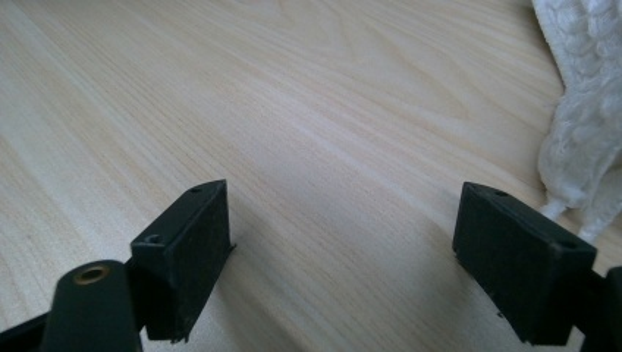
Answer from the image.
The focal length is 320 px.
Operator: Check whether the distance from the camera to the white cloth @ (583, 110) exceeds 0.049 m. Reply YES or NO.
Robot: YES.
Operator: Which of the point at (47, 241) and the point at (339, 34) is at the front, depth-wise?
Robot: point at (47, 241)
Operator: I want to know how far the point at (468, 53) is from the camera. (Unit: m) A rough figure will do.
Robot: 0.15
Operator: What's the depth of the point at (467, 261) in this frame? (Unit: m) A rough figure will do.
Robot: 0.09
Operator: Depth to the point at (464, 301), please. (Unit: m) A rough figure will do.
Robot: 0.09
Operator: Please report the distance between the lens and the point at (154, 181). (Unit: m) A rough figure will do.
Robot: 0.11
Operator: I want to know how far the point at (247, 269) is from the white cloth @ (583, 110). (Unit: m) A rough figure will do.
Robot: 0.12
Operator: Camera distance of the point at (247, 269)? (Unit: m) A rough figure will do.
Robot: 0.10
